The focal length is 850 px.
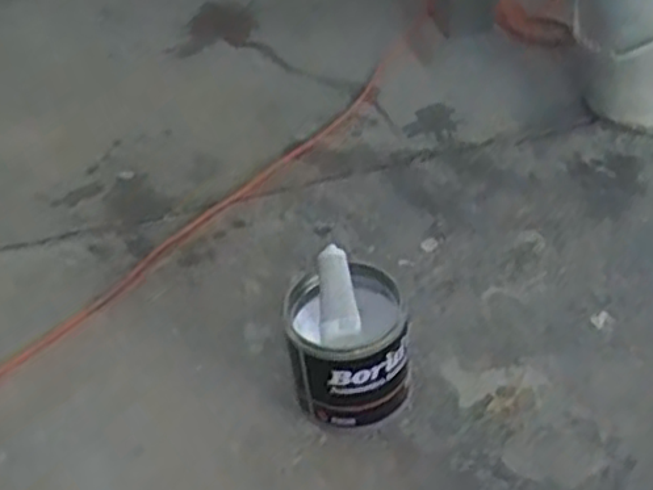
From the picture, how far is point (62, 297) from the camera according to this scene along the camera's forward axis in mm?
1297

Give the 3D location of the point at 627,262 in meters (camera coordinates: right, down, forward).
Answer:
(0.447, 0.025, 1.242)

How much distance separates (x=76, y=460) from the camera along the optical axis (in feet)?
3.430

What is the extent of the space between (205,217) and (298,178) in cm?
17.6

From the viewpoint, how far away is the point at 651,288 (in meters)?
1.198

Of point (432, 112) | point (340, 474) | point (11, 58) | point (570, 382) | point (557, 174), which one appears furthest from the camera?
point (11, 58)

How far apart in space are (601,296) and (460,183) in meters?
0.333

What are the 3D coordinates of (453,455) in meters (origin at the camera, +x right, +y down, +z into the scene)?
(0.153, 0.252, 1.011)

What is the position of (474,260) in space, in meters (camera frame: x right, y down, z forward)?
(0.228, 0.024, 1.294)

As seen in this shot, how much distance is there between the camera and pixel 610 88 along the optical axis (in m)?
1.553

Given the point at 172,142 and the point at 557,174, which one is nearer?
the point at 557,174

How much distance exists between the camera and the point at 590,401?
1075mm

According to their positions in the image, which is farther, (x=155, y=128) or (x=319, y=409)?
(x=155, y=128)

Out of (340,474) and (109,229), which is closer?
(340,474)

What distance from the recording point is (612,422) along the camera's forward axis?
1027 millimetres

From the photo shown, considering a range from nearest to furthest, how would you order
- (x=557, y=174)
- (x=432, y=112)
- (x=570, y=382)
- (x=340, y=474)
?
(x=340, y=474) < (x=570, y=382) < (x=557, y=174) < (x=432, y=112)

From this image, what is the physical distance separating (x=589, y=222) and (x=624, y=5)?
36.7cm

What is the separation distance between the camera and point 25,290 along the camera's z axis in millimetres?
1350

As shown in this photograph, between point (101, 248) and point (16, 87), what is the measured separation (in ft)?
2.217

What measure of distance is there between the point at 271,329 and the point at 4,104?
0.986 metres

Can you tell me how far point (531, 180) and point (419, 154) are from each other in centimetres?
22.9

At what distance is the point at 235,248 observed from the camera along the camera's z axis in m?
1.364

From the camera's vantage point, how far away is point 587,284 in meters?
1.227
